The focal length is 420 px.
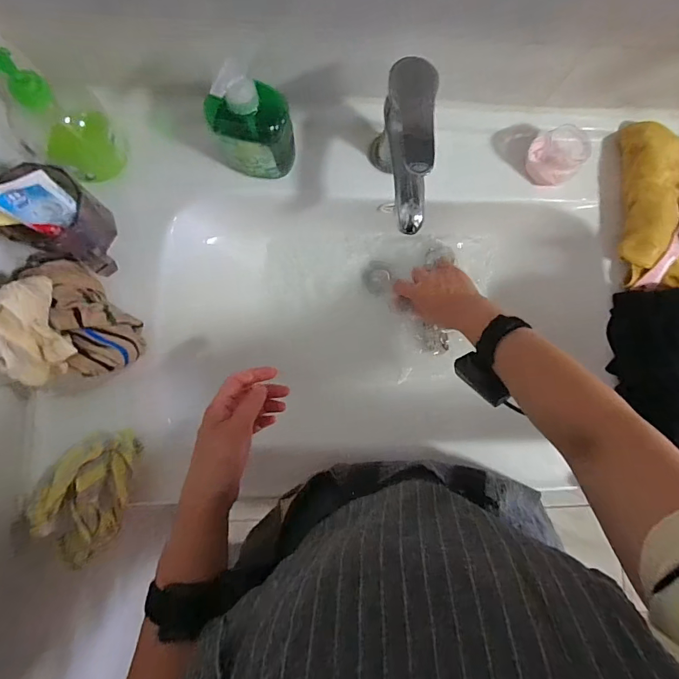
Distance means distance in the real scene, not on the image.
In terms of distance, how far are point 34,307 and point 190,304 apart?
0.167 m

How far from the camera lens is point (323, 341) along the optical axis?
2.116 feet

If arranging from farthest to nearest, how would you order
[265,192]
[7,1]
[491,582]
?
[265,192], [7,1], [491,582]

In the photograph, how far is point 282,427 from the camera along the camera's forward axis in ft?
2.041

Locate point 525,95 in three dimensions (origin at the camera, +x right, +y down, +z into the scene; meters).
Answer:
(0.234, -0.309, 0.482)

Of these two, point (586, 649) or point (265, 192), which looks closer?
point (586, 649)

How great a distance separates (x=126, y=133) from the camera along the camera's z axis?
1.594 feet

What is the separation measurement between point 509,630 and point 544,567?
46mm

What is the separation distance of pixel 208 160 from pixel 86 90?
141mm

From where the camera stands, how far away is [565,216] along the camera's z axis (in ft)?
1.703

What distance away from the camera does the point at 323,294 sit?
2.079ft

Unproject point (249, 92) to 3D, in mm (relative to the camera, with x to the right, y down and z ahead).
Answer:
(-83, -233, 371)

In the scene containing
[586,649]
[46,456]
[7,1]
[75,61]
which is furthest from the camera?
[46,456]

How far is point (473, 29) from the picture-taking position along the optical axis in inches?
16.69

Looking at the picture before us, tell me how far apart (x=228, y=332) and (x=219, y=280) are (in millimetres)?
72

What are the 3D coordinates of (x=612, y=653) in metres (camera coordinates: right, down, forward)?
(0.116, 0.130, 0.187)

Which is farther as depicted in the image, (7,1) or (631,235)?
(631,235)

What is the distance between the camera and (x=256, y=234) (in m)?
0.579

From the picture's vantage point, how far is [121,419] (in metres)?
0.497

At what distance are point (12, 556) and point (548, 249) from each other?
2.329ft

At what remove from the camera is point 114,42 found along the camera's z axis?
0.422 metres

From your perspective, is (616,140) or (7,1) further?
(616,140)
